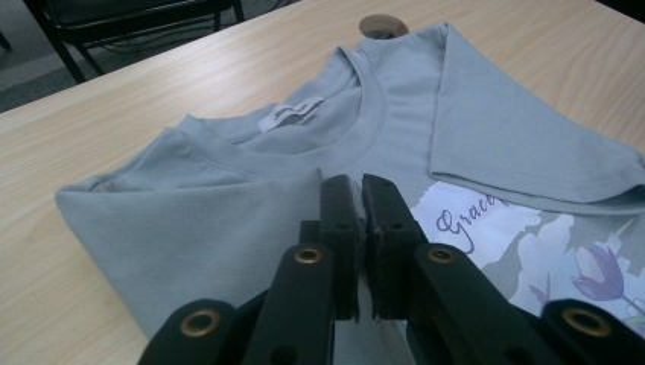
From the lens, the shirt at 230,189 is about 19 cm away.
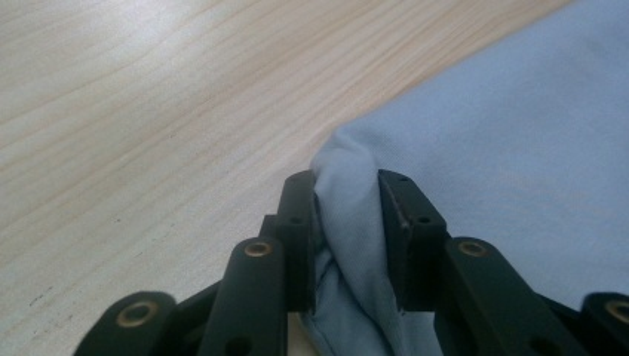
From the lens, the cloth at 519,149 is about 13 cm away.
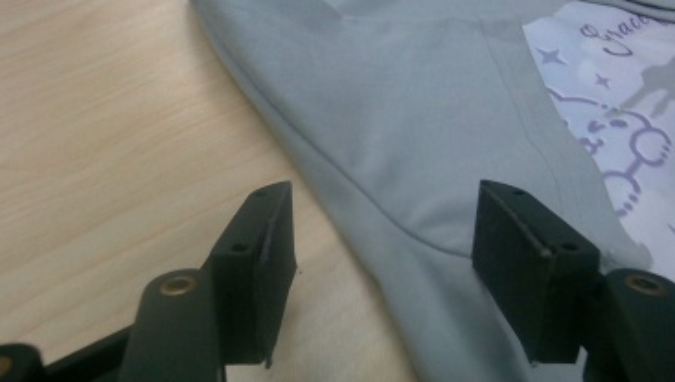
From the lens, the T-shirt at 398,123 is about 16 cm away.
